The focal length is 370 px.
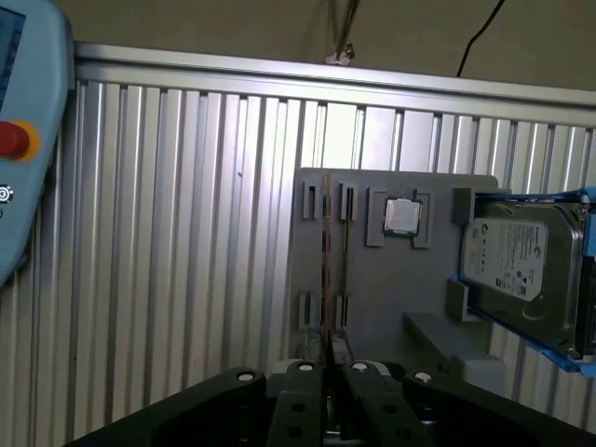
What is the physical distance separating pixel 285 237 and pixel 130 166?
0.564 feet

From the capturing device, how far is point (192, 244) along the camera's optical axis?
0.377 metres

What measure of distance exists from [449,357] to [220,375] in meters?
0.217

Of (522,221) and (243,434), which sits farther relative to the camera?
(522,221)

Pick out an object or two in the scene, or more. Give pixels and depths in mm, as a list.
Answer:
- light-blue pendant [23,140]: 315 mm

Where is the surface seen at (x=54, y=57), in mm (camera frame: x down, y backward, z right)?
(-149, -319, -214)

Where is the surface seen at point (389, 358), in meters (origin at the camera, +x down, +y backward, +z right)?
(0.136, -0.380, 0.095)

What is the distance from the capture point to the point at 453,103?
37.1 cm

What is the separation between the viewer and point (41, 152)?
0.327 m

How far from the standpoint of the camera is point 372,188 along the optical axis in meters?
0.357

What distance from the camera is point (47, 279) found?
377 millimetres

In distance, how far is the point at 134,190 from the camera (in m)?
0.371

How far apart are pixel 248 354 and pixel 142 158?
228 mm

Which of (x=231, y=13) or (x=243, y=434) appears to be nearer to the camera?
(x=243, y=434)

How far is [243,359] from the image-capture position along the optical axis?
385 mm

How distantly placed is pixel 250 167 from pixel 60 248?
0.213 meters

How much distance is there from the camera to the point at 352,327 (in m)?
0.376

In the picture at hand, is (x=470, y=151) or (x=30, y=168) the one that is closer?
(x=30, y=168)
